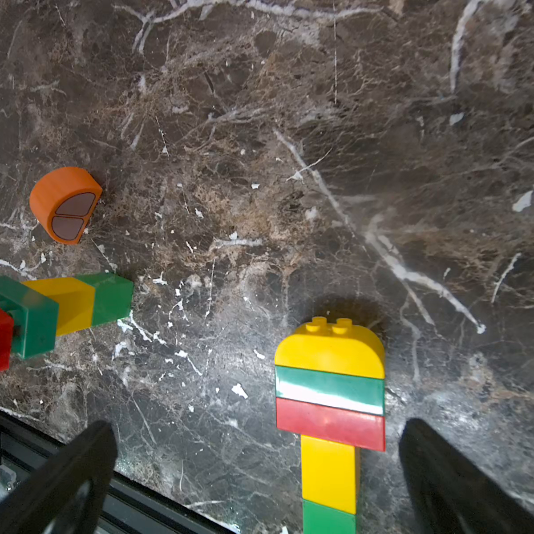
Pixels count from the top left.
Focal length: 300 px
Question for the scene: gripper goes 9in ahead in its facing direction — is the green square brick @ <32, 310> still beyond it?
Nope

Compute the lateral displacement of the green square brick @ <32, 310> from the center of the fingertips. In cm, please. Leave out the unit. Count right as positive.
-14.2

